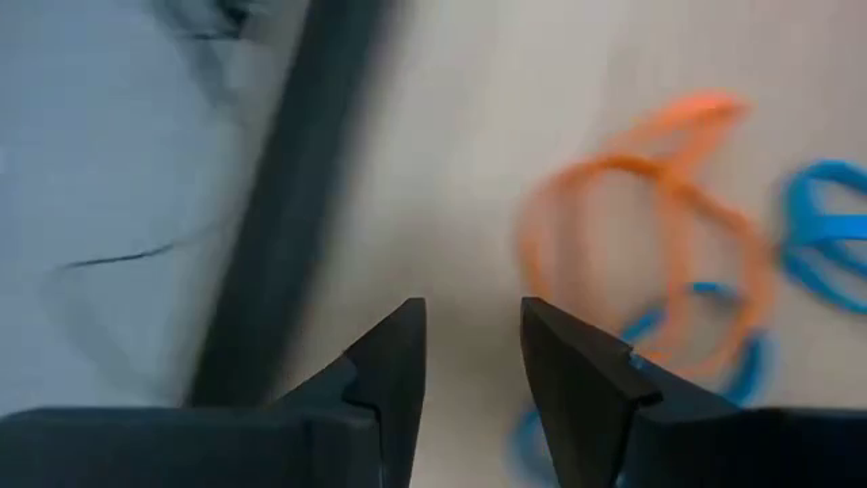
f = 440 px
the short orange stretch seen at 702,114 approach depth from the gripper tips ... 1 inch
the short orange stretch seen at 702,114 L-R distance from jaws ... right: 2 inches
